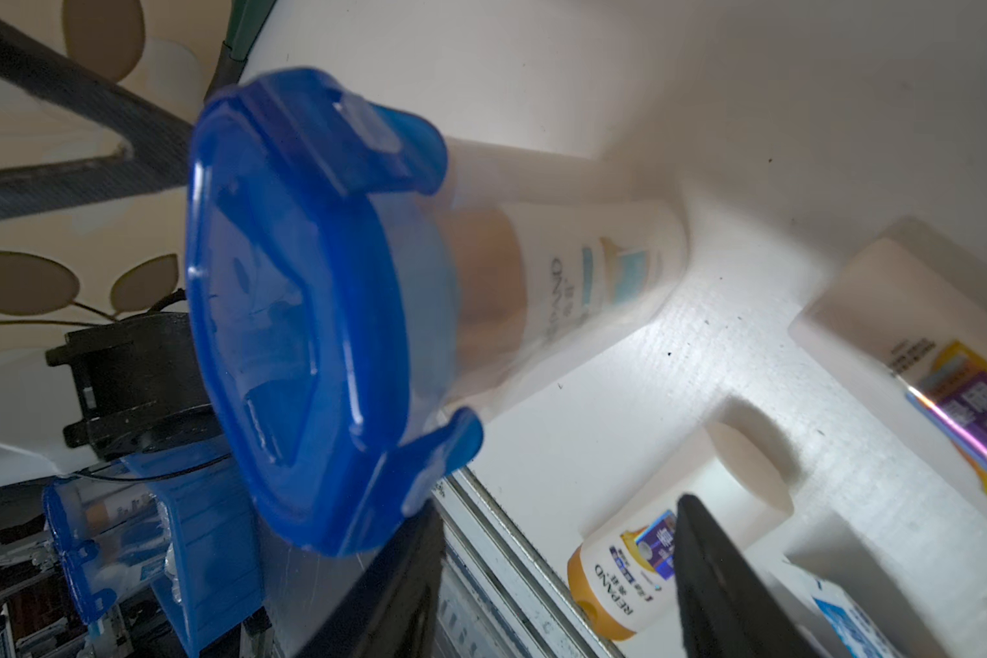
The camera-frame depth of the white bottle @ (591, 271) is 11.7 cm.
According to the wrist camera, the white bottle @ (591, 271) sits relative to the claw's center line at 3.6 cm up.
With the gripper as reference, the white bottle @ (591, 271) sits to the right.
